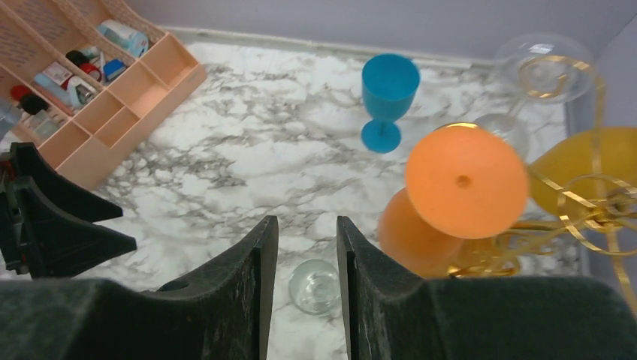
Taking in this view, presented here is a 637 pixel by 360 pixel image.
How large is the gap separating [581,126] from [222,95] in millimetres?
694

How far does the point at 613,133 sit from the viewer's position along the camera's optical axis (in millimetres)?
281

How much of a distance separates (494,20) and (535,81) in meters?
0.442

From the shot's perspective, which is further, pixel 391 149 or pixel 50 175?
pixel 391 149

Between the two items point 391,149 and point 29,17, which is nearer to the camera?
point 391,149

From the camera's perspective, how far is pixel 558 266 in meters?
0.499

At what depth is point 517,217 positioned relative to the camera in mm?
189

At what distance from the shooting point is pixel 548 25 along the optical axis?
0.585 meters

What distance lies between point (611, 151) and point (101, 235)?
1.549 feet

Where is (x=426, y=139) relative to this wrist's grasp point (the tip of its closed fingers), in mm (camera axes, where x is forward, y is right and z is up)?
(62, 74, 46)

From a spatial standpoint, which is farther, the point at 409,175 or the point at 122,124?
the point at 122,124

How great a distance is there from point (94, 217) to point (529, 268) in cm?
61.4

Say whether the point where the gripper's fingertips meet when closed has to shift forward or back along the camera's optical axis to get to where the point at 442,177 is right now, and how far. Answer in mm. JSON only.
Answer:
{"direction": "forward", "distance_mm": 54}

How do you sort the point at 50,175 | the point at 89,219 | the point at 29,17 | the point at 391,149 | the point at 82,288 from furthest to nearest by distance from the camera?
the point at 29,17
the point at 391,149
the point at 89,219
the point at 50,175
the point at 82,288

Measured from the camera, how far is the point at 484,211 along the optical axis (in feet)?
0.632

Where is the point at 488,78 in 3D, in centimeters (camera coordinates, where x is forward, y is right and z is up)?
(65.0, 33.8, 20.9)

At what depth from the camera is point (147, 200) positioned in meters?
0.595

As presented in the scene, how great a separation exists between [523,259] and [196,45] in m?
0.784

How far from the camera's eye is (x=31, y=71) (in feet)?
2.293

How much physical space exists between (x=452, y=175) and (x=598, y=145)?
17.0 cm

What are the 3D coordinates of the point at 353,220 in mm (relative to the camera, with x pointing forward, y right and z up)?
(553, 56, -64)

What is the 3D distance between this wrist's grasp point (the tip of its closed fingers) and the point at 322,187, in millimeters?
432

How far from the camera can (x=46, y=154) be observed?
56.2 centimetres

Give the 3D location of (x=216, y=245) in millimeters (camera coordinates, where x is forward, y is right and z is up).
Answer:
(552, -176, -108)

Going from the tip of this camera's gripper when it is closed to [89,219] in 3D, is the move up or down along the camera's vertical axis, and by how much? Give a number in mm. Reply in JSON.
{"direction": "down", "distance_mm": 26}

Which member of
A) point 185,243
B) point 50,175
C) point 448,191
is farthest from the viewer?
point 185,243

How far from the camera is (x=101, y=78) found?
69.3cm
